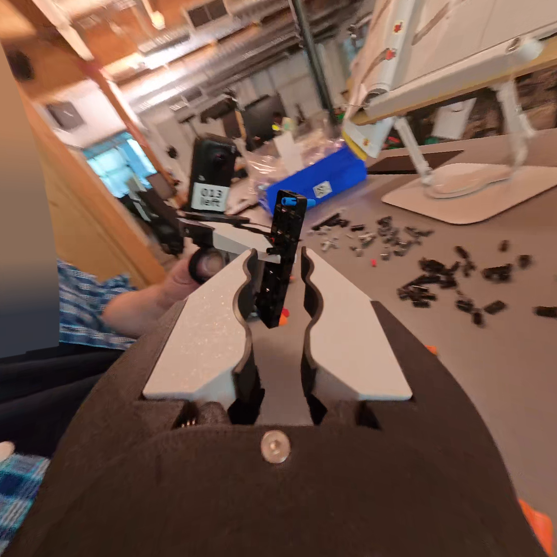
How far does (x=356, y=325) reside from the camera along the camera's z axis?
8.3 centimetres

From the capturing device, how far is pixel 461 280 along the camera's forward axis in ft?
0.878

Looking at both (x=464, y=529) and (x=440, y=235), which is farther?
(x=440, y=235)

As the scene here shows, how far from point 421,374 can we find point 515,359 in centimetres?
18.5

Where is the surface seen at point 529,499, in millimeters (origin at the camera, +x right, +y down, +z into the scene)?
(132, 116, 133)

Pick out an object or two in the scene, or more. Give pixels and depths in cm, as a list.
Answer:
- open instruction booklet (431, 35): 33.2 cm
- white stand (483, 183): 38.8 cm

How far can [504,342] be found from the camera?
0.655 ft

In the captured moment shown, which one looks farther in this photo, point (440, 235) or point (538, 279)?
point (440, 235)

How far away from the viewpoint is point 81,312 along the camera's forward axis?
320 millimetres

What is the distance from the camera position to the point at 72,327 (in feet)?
0.886

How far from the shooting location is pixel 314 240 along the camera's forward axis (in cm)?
50.3

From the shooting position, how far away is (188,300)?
93 millimetres

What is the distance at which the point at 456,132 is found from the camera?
2.328 metres

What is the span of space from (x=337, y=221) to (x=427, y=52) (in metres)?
0.275

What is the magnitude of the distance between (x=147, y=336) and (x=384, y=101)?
46.0 cm

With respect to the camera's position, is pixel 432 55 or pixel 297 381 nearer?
pixel 297 381

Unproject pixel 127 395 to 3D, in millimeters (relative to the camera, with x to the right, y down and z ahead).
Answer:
(-37, 29, 62)

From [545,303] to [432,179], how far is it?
35.2cm
